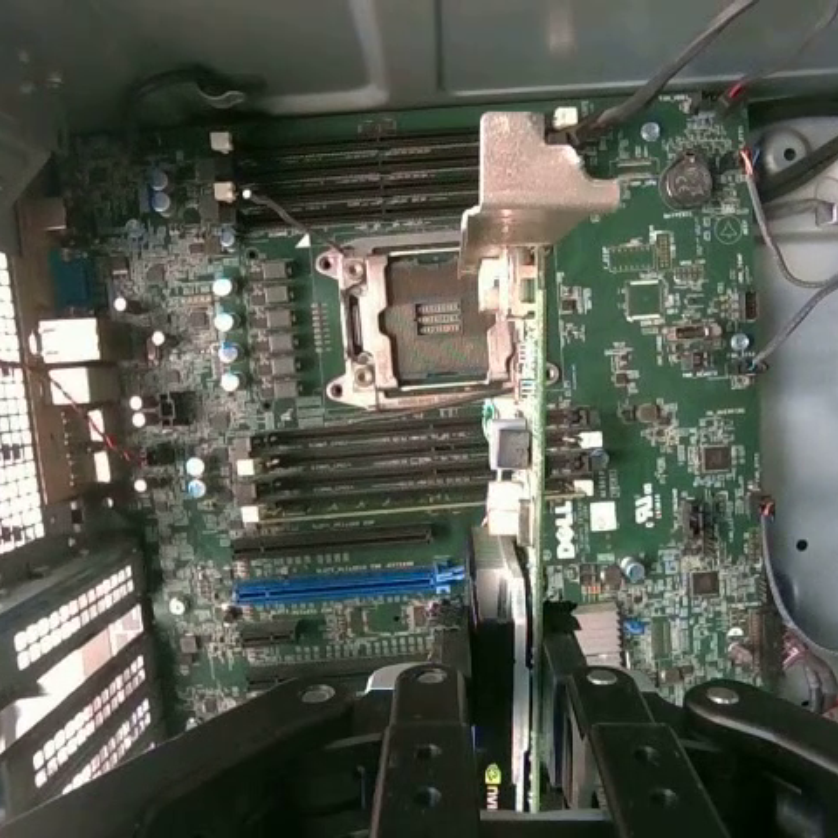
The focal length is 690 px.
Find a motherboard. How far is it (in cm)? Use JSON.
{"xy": [320, 411], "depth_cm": 30.7}
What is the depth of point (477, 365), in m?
0.30
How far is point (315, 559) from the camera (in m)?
0.31
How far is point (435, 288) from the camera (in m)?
0.30
